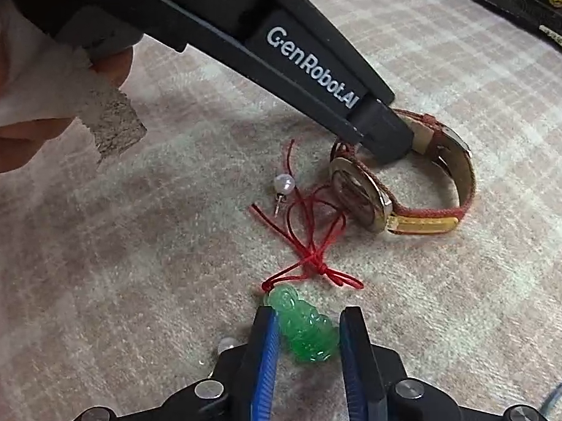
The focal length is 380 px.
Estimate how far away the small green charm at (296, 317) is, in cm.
13.1
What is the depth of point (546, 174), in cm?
16.6
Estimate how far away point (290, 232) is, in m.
0.147
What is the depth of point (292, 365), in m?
0.119
